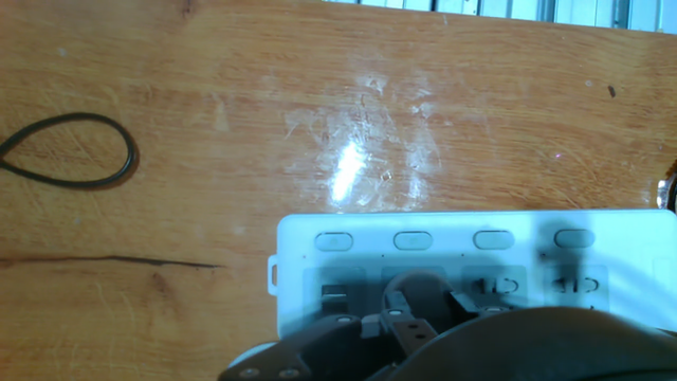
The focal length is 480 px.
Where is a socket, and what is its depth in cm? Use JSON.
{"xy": [577, 284], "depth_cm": 25.2}
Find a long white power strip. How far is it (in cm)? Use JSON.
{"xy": [579, 258], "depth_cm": 25.2}
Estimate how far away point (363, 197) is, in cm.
28.7
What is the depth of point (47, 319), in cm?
28.6
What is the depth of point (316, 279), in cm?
25.4
